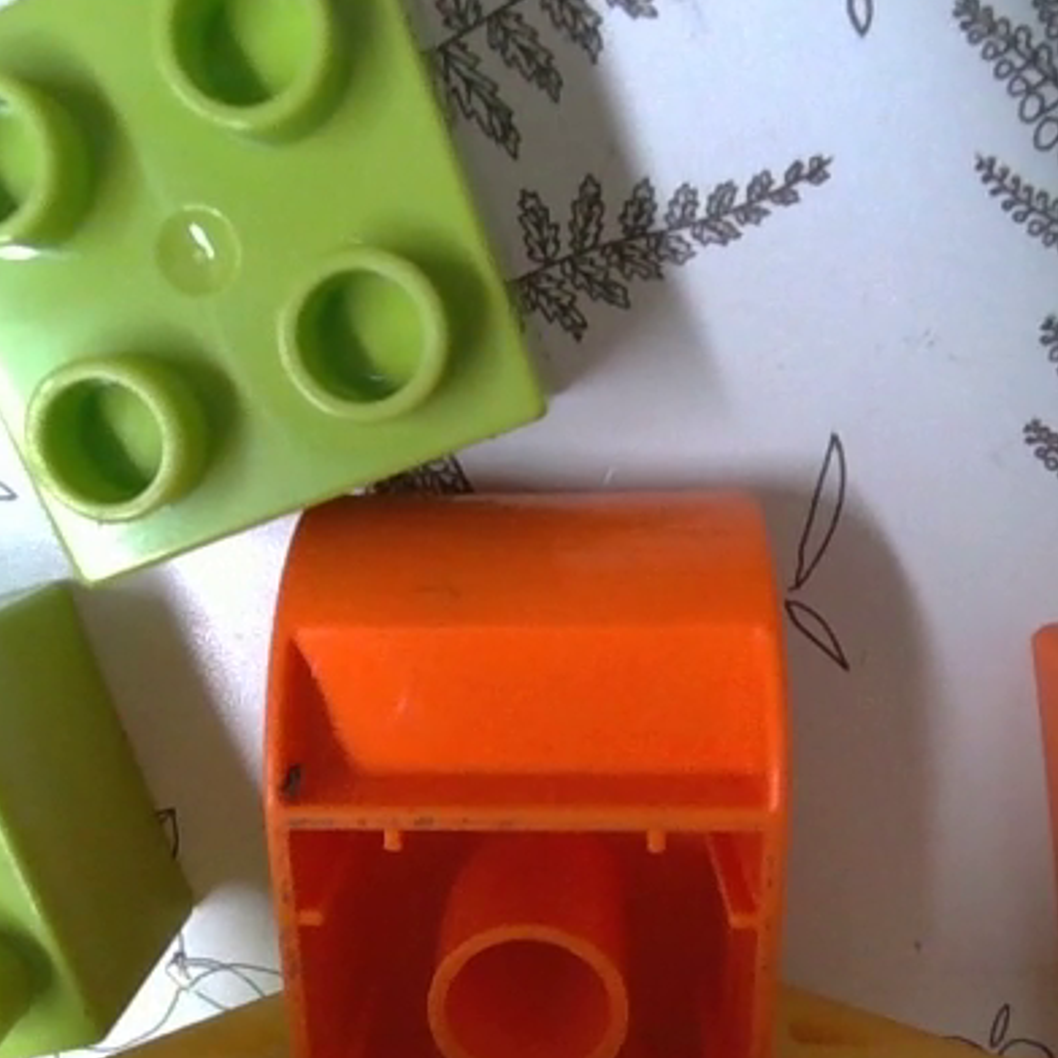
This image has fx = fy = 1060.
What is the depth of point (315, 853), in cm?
7.0
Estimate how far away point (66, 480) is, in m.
0.061
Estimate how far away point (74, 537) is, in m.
0.064
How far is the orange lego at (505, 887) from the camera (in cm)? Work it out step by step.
Real size ≈ 3.2 cm
Endpoints: (277, 887), (780, 887)
Size in pixels = 780 - 277 = 503 px
Distance from the camera = focal length · real size / size in pixels = 1060 · 3.2 / 503 = 6.7 cm
